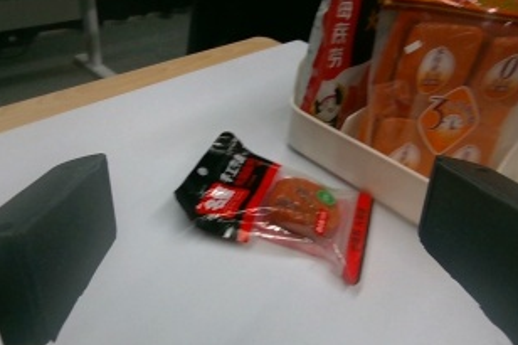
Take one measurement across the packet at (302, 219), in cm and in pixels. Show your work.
True span ~ 15.3 cm
Edge pixels: (192, 170), (364, 247)
Apparent span = sqrt((364 - 192)**2 + (247 - 170)**2) = 188 px
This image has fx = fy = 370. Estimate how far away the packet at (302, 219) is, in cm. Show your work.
Distance = focal length * true span / apparent span = 370 * 15.3 / 188 = 30.1 cm
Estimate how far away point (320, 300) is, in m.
0.254
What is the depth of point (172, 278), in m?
0.249
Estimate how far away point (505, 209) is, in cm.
7.1
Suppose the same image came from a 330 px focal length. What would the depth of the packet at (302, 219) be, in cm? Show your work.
Distance = focal length * true span / apparent span = 330 * 15.3 / 188 = 26.9 cm
